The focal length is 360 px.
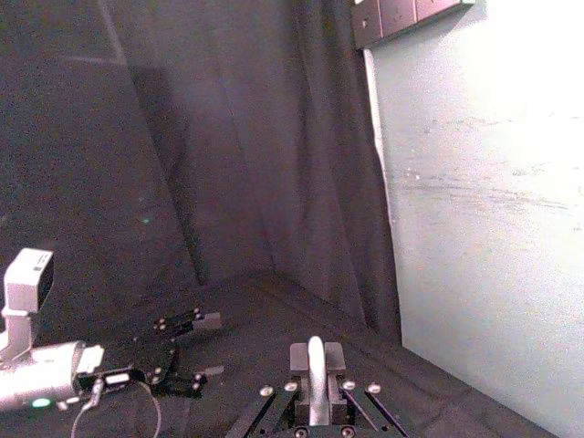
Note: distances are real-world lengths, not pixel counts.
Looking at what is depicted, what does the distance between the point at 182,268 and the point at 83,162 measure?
1.015 ft

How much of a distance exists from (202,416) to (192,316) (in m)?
0.133

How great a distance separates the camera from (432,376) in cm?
44.4

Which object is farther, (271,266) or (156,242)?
(271,266)

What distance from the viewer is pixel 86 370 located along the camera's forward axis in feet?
1.211

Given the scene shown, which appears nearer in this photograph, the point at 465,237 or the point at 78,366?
the point at 78,366

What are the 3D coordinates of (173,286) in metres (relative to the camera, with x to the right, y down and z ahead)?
(-0.277, 0.159, 0.843)

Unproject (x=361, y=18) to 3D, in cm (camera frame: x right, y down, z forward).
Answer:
(14.8, -42.4, 75.2)

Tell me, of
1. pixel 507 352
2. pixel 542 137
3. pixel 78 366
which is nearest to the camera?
pixel 78 366

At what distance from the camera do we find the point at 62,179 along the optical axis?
705 mm

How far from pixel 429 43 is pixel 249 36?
369mm

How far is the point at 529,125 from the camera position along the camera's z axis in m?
0.566

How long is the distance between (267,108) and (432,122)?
35.5cm

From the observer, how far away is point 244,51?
30.51 inches

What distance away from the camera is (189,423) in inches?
17.43

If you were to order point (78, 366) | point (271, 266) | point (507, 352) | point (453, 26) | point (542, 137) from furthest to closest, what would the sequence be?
1. point (271, 266)
2. point (507, 352)
3. point (453, 26)
4. point (542, 137)
5. point (78, 366)

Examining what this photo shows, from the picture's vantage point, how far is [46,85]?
667 millimetres

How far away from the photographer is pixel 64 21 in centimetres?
66.0

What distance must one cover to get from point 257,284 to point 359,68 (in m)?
0.538

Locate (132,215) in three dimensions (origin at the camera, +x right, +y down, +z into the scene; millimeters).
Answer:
(-343, -8, 773)

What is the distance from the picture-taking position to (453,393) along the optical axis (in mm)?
410

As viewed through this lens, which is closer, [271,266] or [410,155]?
[410,155]

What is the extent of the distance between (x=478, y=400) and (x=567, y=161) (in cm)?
38.2
